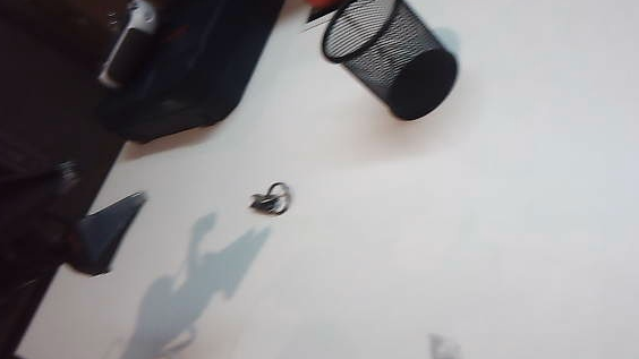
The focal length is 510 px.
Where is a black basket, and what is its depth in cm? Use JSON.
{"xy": [376, 36], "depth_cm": 41.8}
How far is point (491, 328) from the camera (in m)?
0.333
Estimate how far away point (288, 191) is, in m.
0.570
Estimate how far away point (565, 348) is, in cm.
29.7
